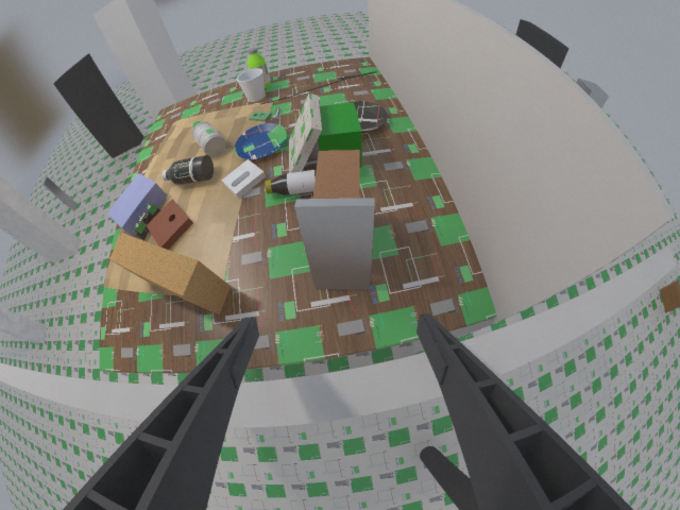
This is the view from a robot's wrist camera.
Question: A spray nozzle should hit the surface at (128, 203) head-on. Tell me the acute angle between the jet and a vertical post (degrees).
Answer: 0

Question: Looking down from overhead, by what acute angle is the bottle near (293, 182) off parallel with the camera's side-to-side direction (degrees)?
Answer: 5

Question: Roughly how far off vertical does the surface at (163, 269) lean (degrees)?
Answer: 90

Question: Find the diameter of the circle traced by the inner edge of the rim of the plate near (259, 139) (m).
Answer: 0.142

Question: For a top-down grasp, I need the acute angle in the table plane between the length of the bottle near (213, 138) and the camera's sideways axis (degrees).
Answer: 50

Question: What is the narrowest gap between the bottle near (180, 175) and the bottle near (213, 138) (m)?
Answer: 0.022

